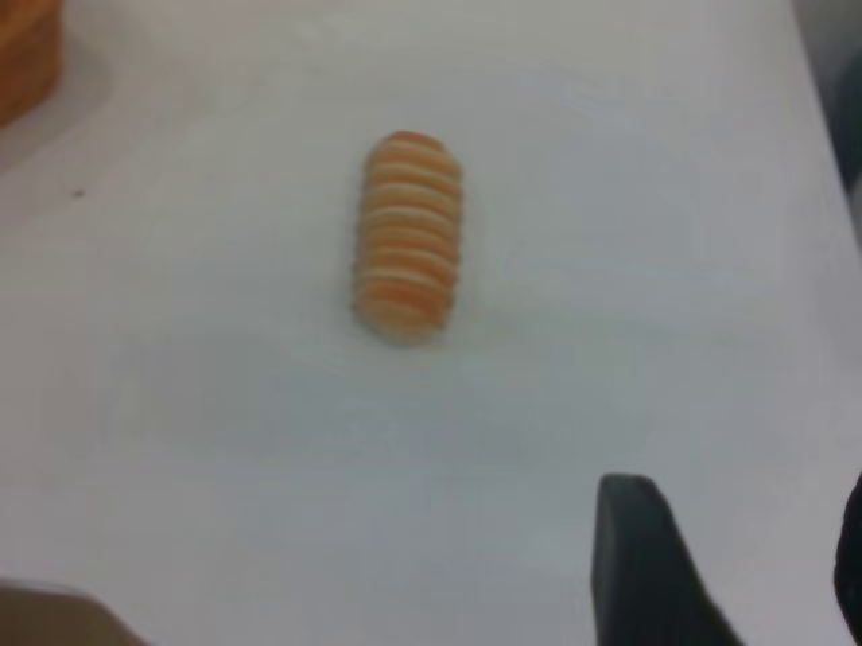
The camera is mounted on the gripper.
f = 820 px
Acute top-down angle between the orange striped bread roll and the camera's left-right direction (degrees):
88
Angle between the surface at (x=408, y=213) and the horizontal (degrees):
4
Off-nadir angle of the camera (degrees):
31
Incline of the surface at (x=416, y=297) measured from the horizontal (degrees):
19
